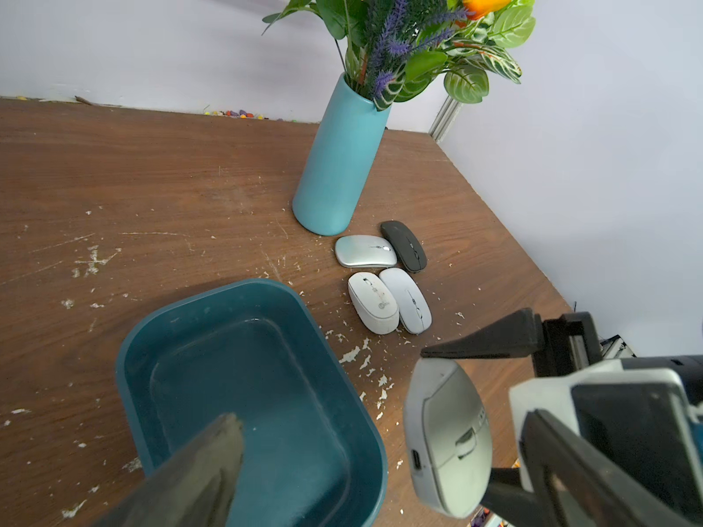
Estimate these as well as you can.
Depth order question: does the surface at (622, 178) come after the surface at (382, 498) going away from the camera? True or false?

true

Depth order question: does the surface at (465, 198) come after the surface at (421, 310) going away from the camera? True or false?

true

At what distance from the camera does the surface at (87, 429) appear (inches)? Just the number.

10.7

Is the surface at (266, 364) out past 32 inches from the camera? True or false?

false

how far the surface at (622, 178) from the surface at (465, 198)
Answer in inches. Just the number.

12.6

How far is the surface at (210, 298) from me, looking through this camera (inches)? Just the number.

12.2

